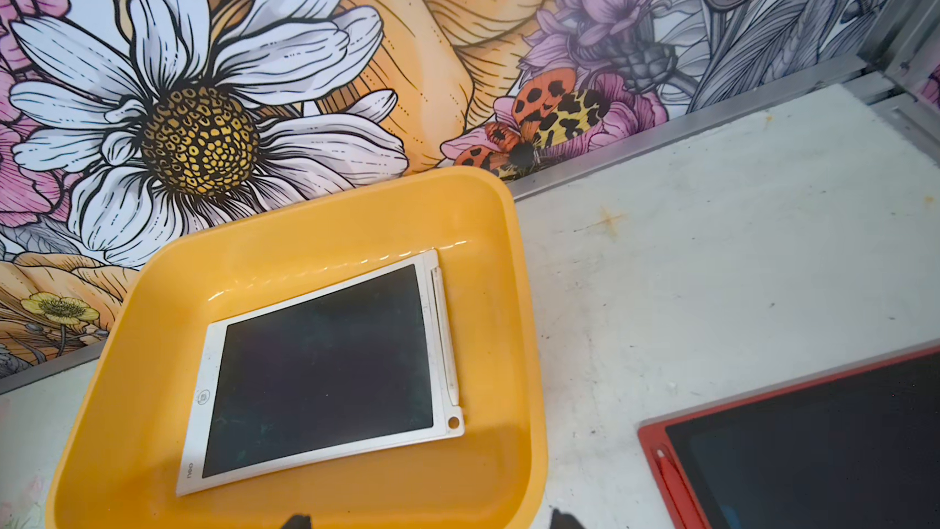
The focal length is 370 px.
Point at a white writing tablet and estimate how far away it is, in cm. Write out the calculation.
Location: (324, 374)
Opposite edges: (290, 299), (325, 460)
Span in the image = sqrt((325 - 290)^2 + (460 - 299)^2) = 165 px
Physical span: about 15.3 cm
Depth = focal length * physical span / span in the image = 370 * 15.3 / 165 = 34.3 cm
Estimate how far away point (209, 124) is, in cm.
29.1
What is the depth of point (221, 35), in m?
0.247
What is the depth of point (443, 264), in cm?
33.4
